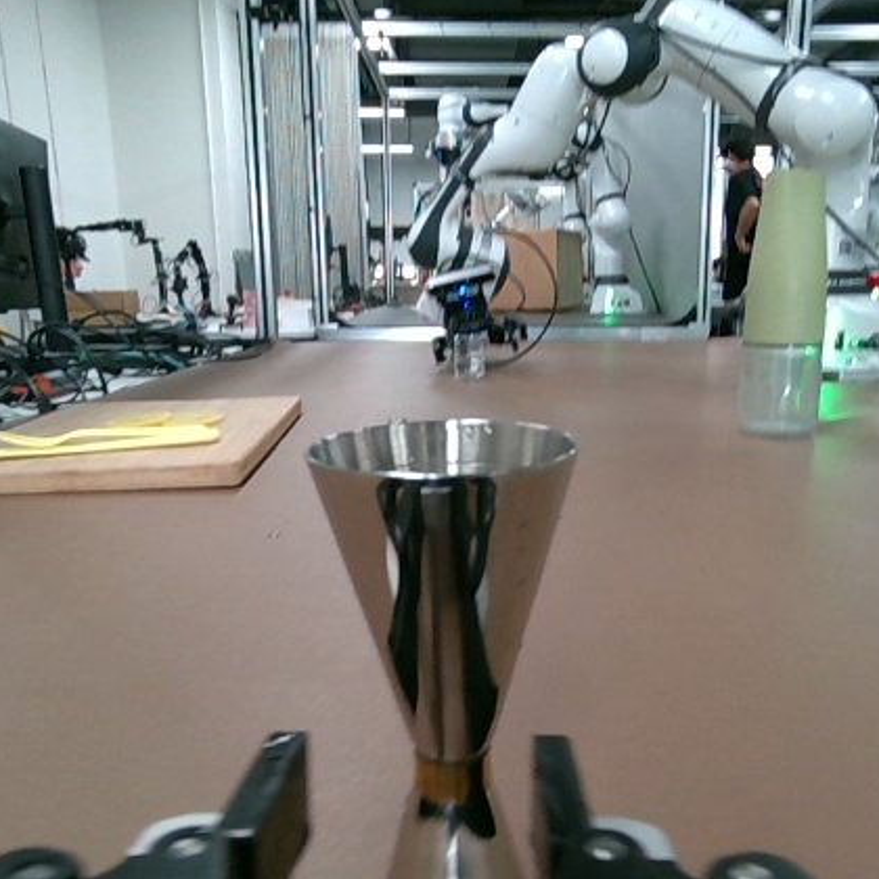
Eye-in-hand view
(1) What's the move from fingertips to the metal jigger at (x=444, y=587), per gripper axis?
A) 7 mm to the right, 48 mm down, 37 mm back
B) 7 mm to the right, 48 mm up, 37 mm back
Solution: B)
